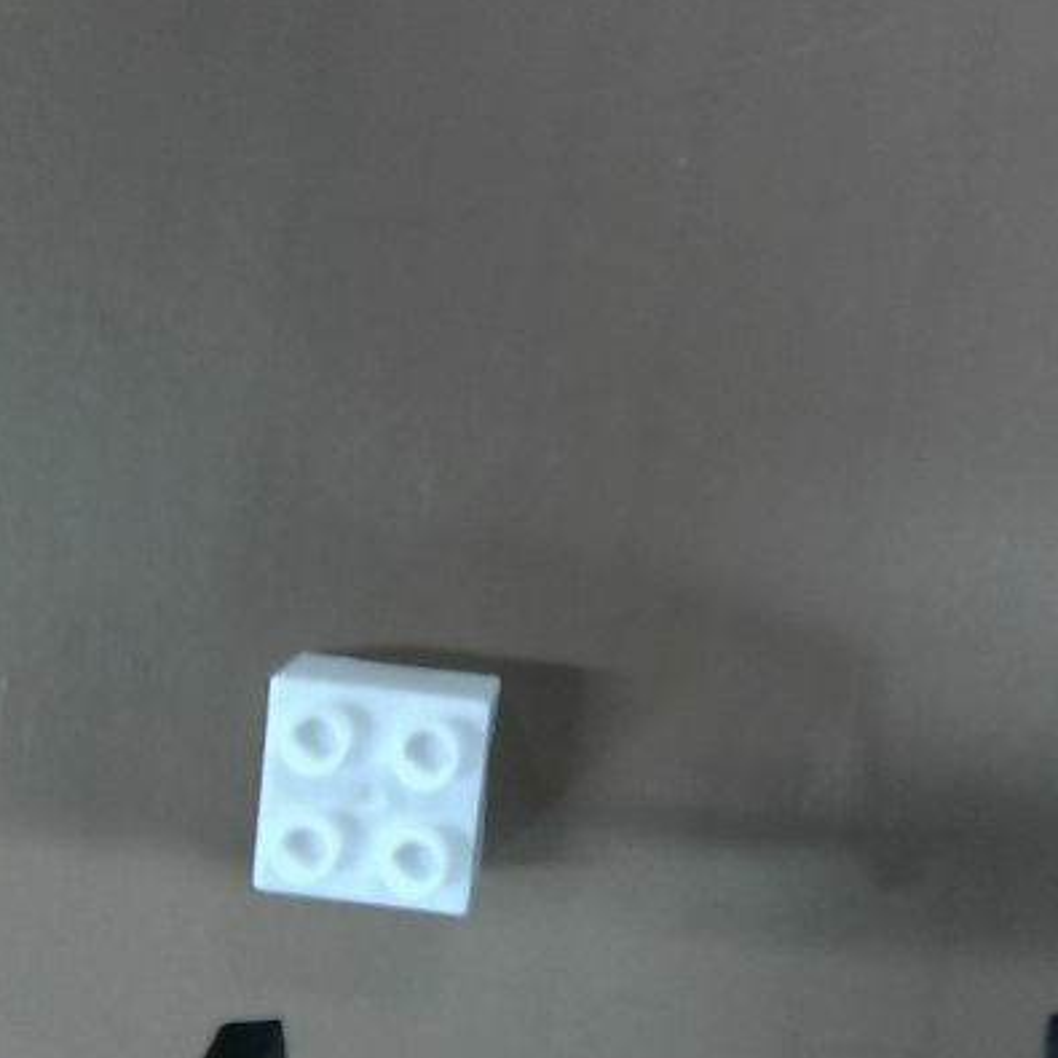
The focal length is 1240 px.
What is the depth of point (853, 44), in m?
0.185
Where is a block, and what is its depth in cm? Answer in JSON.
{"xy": [373, 745], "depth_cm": 17.9}
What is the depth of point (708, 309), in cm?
19.0
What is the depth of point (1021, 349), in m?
0.189
